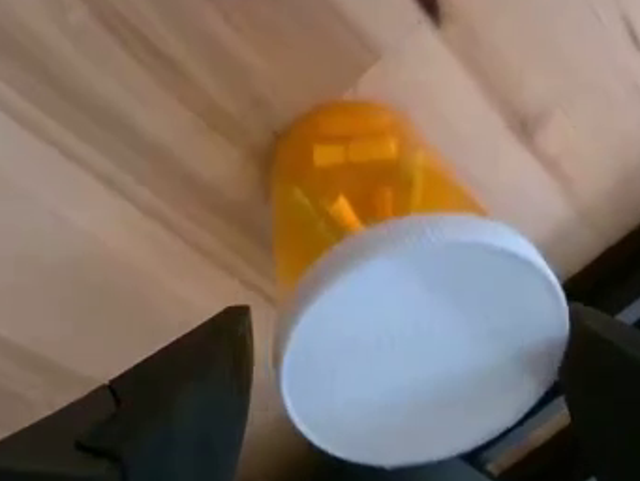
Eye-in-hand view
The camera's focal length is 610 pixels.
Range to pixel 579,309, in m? It's 0.099 meters away.
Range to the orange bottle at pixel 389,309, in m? It's 0.084 meters away.
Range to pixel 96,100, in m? It's 0.125 meters away.
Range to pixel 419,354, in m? It's 0.088 meters away.
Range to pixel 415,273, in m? It's 0.081 meters away.
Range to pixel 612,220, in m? It's 0.160 meters away.
